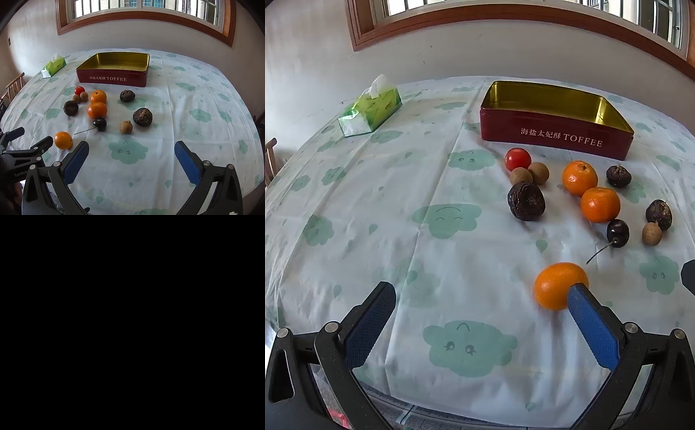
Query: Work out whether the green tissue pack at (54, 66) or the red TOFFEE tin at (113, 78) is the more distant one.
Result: green tissue pack
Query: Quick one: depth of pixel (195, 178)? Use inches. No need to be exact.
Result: 2
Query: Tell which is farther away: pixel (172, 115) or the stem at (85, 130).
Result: pixel (172, 115)
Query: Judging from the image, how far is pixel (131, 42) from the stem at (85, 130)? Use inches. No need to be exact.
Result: 28
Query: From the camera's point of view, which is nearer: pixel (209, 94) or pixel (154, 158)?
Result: pixel (154, 158)
